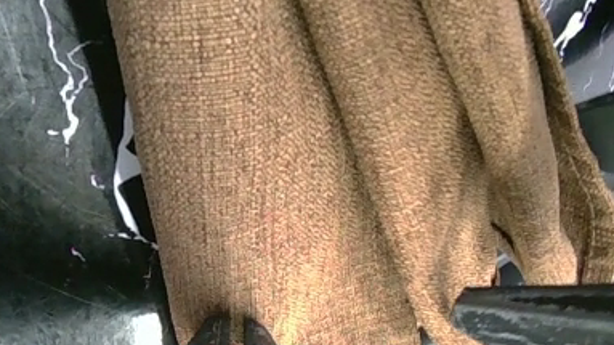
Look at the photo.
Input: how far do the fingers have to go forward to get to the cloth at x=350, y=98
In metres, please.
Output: ~0.014 metres
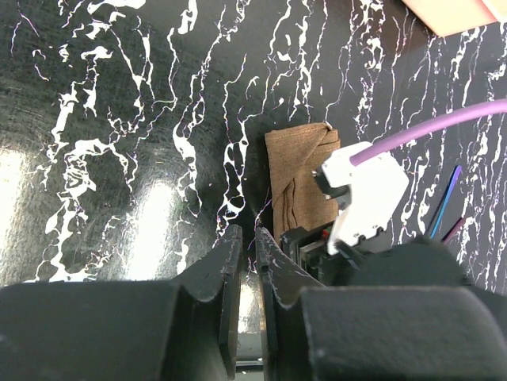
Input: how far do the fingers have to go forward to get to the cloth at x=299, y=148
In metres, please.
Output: ~0.170 metres
